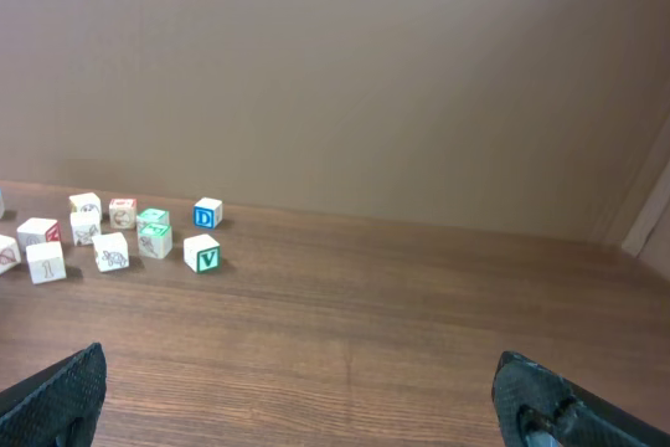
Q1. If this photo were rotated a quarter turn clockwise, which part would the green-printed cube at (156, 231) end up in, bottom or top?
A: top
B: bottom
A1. A

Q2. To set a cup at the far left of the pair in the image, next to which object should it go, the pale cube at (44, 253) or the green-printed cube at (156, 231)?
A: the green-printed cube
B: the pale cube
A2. B

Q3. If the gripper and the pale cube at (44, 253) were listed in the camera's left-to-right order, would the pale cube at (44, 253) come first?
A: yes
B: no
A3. A

